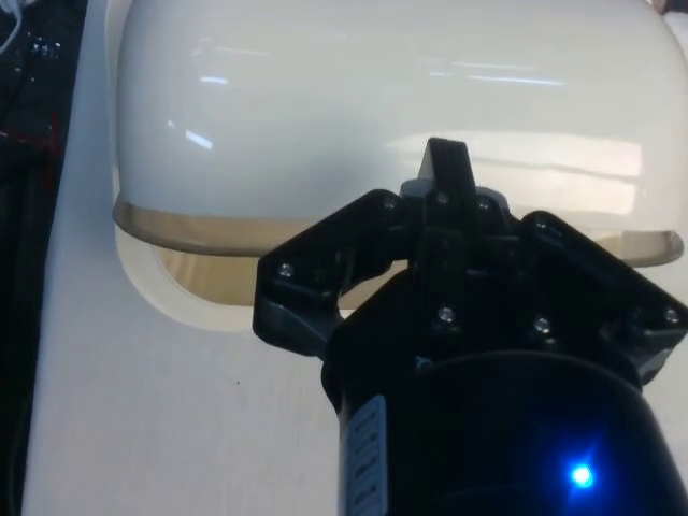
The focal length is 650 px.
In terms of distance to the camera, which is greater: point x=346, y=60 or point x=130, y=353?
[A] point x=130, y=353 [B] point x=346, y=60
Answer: [A]
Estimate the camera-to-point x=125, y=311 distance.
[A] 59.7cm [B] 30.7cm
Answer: [A]
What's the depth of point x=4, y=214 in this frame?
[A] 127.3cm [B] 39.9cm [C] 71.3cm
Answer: [A]
